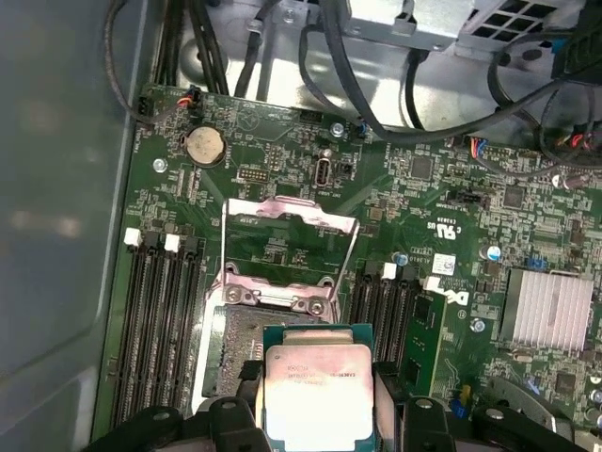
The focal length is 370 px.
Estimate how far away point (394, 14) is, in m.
0.130
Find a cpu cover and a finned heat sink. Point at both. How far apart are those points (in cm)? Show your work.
Cpu cover: at (293, 209), depth ≈ 20.9 cm
Finned heat sink: at (550, 311), depth ≈ 21.2 cm
Offset in the image plane ≈ 15.9 cm
Depth offset = 21.2 - 20.9 = 0.3 cm
Total distance = √(offset in the image plane² + depth offset²) = √(15.9² + 0.3²) = 15.9 cm
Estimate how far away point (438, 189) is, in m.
0.217
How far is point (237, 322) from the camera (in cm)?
20.7
